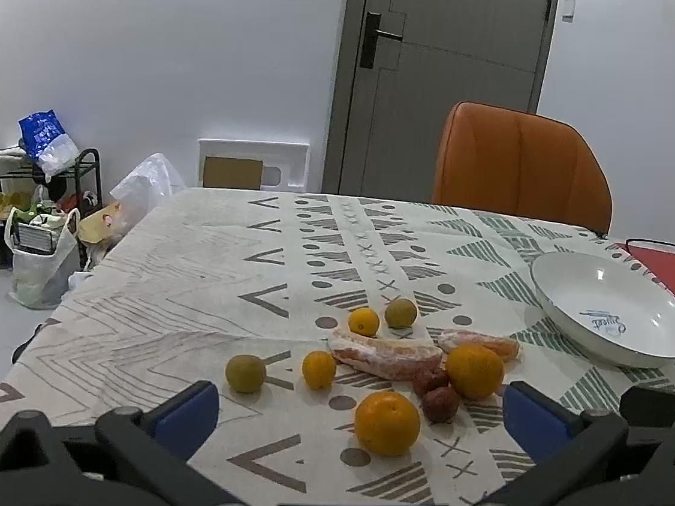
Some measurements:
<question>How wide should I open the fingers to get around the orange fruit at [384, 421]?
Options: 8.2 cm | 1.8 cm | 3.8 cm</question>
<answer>3.8 cm</answer>
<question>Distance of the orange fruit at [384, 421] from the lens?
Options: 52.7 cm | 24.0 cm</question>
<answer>24.0 cm</answer>
